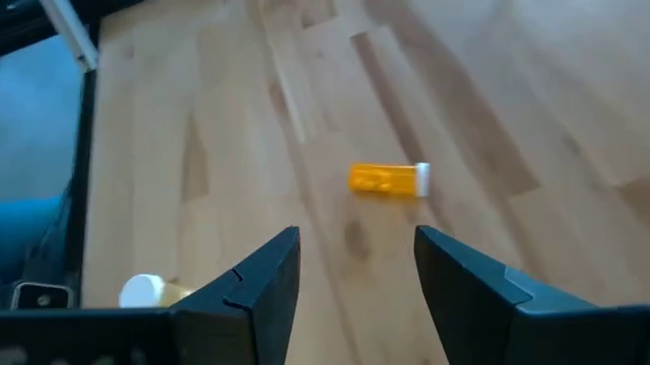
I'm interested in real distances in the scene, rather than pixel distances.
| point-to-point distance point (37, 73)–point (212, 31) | 0.260 m |
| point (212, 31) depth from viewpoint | 0.412 m |
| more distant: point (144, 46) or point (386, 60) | Point (144, 46) |
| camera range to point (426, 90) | 0.314 m |
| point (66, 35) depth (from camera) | 0.411 m |
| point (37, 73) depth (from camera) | 0.446 m |
